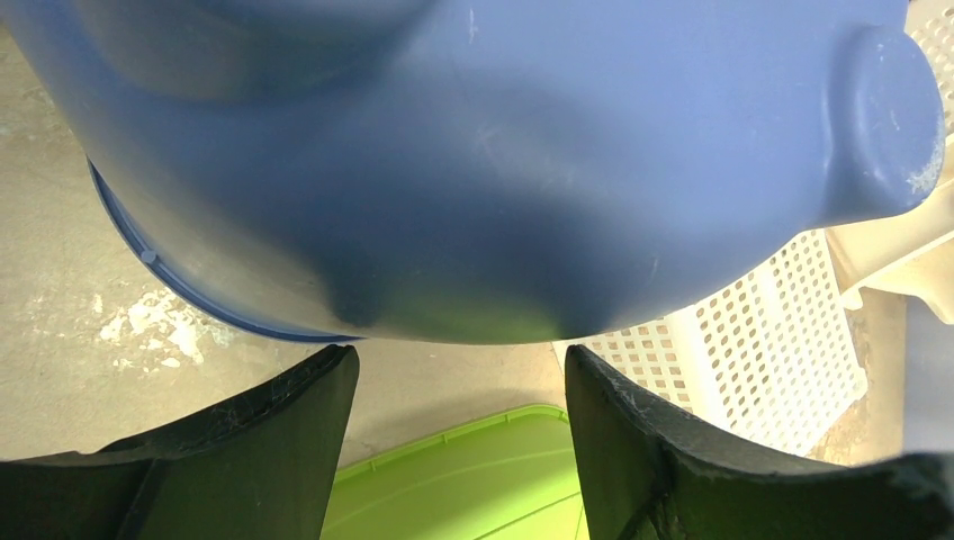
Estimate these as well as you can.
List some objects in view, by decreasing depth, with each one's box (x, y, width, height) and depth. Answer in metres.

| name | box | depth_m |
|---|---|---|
| white perforated plastic basket | [554, 231, 313, 225] | 0.358 |
| green plastic lid | [322, 405, 266, 135] | 0.291 |
| blue plastic tub | [0, 0, 944, 343] | 0.061 |

